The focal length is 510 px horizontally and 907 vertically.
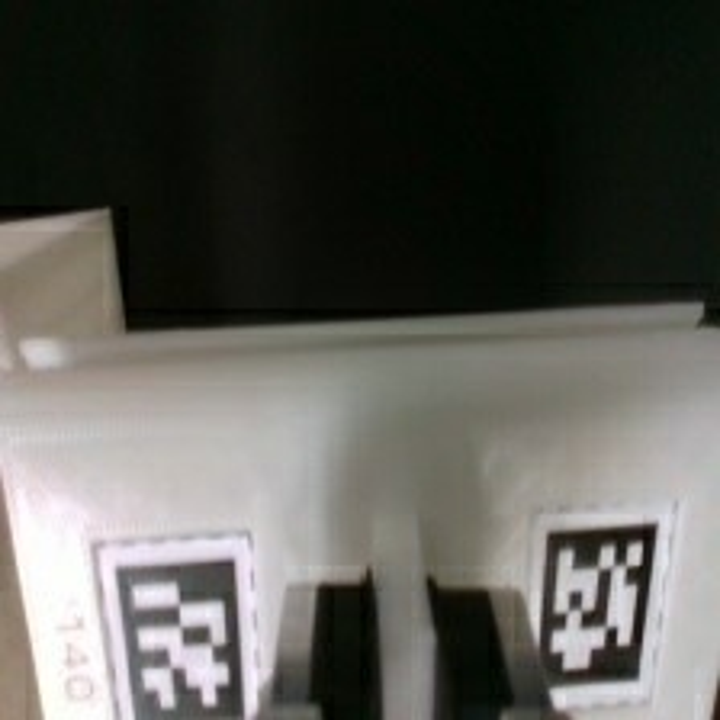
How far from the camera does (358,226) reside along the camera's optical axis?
0.460ft

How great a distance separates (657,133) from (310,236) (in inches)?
3.73

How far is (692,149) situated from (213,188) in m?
0.130

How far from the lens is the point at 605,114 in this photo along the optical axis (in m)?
0.135

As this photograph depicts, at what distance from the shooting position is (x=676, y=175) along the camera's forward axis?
138 millimetres

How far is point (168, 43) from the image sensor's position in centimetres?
13.3

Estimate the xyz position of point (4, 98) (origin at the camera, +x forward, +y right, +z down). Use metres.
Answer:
(0.136, -0.096, -0.039)

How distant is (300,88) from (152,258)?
0.050 metres

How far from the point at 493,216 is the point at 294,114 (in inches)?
2.22

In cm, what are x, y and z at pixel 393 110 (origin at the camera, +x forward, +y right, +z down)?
(13.5, 0.8, -3.6)

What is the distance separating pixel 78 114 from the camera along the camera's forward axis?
13.6 cm

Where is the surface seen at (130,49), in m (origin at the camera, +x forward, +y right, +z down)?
(0.134, -0.062, -0.045)

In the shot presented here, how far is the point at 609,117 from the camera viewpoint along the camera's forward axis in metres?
0.135

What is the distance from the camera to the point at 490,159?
0.448 ft

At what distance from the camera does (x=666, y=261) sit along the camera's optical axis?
5.61 inches

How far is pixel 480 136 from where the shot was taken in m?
0.136

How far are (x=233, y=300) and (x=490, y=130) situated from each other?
7.6 cm
